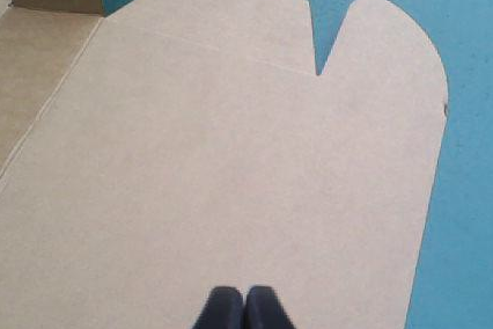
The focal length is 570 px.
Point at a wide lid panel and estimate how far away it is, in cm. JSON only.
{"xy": [191, 158], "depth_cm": 40.7}
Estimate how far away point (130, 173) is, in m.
0.40
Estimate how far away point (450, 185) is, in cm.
39.8
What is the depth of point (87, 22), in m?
0.48
